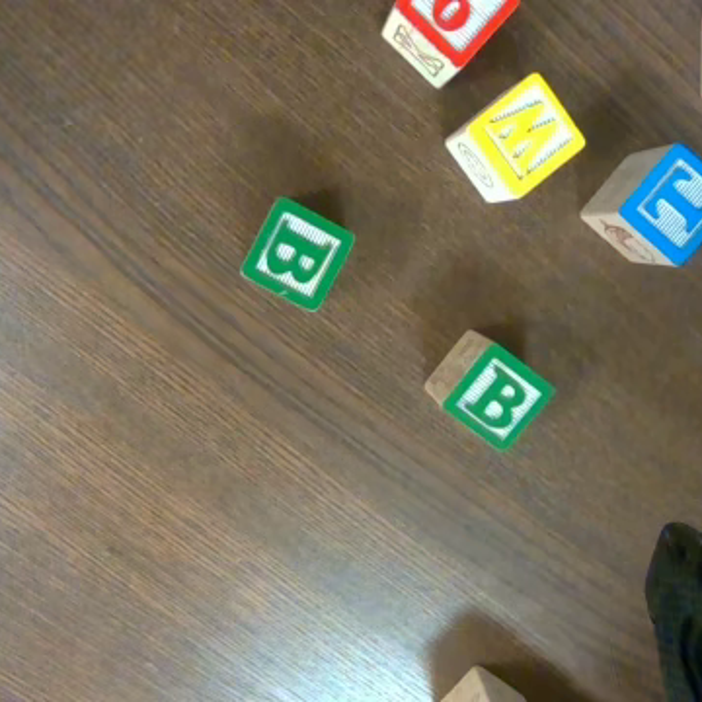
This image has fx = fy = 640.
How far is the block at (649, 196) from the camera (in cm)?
22.7
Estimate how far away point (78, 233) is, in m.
0.245
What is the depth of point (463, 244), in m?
0.247
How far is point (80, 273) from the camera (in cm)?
24.8
